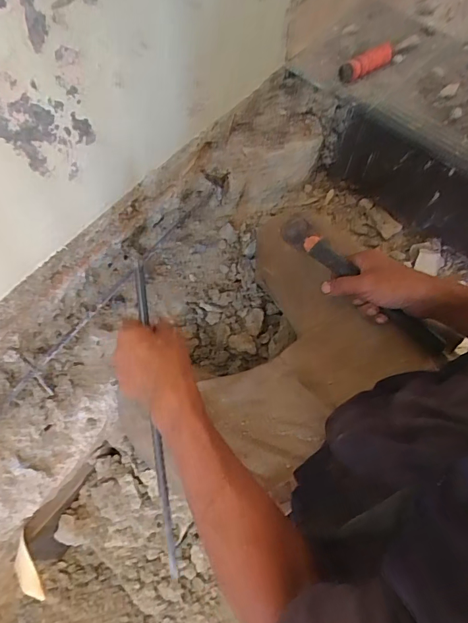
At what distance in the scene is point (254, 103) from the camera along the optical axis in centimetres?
78.2

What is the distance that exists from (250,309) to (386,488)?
527mm

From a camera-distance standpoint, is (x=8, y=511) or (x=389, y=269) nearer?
(x=389, y=269)

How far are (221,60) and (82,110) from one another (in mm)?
281

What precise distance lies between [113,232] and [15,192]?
8.23 inches

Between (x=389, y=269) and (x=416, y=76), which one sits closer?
(x=389, y=269)

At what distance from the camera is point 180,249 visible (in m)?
0.793

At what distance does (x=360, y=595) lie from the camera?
21.9 centimetres

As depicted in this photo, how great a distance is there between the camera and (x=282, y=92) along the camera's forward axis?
82.2cm

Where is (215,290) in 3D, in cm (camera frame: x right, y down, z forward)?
(-3.4, -3.9, 79.7)

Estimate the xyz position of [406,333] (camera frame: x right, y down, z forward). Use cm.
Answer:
(22.6, 2.9, 55.4)

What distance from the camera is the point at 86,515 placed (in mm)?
866

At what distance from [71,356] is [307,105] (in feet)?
2.116

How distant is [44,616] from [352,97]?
1277 mm

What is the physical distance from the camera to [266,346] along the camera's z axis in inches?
31.00

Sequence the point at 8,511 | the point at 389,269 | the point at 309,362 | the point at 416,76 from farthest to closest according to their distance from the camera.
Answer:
the point at 416,76, the point at 8,511, the point at 309,362, the point at 389,269

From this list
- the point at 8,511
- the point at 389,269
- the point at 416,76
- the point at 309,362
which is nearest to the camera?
the point at 389,269

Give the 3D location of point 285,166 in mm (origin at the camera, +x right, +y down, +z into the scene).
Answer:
(101, -283, 824)

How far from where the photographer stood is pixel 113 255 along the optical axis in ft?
2.346

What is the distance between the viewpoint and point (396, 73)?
802 mm

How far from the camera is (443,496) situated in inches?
7.29

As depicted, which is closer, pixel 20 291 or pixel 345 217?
pixel 20 291

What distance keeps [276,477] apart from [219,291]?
0.378 m
